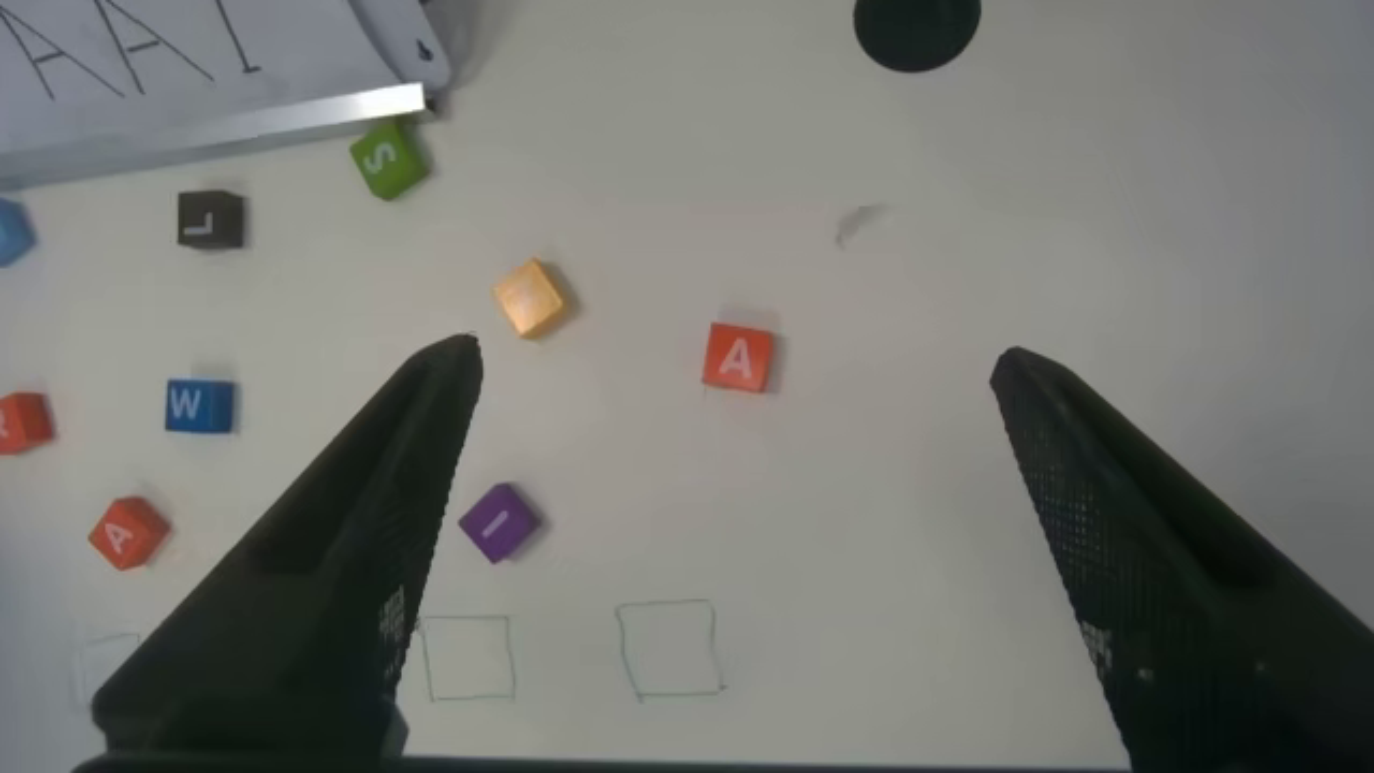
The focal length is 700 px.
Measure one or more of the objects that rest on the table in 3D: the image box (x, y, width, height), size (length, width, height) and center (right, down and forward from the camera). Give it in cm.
- green letter cube: [350, 120, 79, 80]; [3.4, 3.1, 1.7]; [-15.7, -12.0, 37.4] cm
- black letter cube: [178, 191, 67, 58]; [3.1, 2.8, 1.7]; [-26.8, -9.3, 39.1] cm
- blue letter cube: [165, 380, 71, 54]; [3.1, 2.7, 1.6]; [-27.3, 1.2, 38.9] cm
- orange cube: [88, 498, 82, 73]; [3.3, 3.1, 1.6]; [-31.8, 8.4, 39.4] cm

